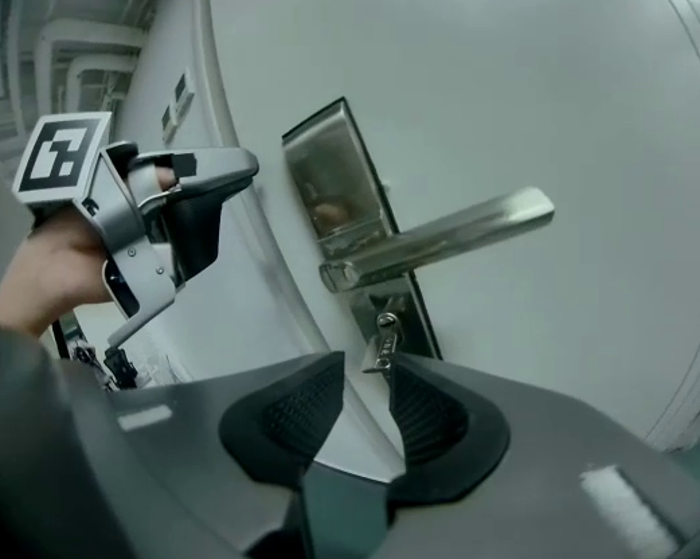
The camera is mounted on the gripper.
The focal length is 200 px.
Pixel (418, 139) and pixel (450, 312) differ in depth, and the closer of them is pixel (418, 139).
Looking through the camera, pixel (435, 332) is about 0.185 m away.
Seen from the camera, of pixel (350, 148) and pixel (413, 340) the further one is pixel (413, 340).
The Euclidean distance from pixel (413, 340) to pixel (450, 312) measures 0.044 m.
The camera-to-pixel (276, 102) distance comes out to 0.154 m.
